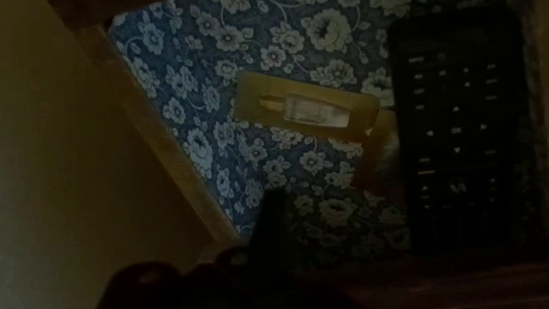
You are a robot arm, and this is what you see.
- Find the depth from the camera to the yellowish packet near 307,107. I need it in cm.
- That's 26.0 centimetres.
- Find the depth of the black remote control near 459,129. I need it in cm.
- That's 22.7 centimetres.
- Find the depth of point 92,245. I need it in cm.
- That's 44.8 centimetres.
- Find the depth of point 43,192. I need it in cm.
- That's 42.0 centimetres.
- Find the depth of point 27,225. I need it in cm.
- That's 40.3 centimetres.
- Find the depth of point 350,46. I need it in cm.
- That's 23.7 centimetres.
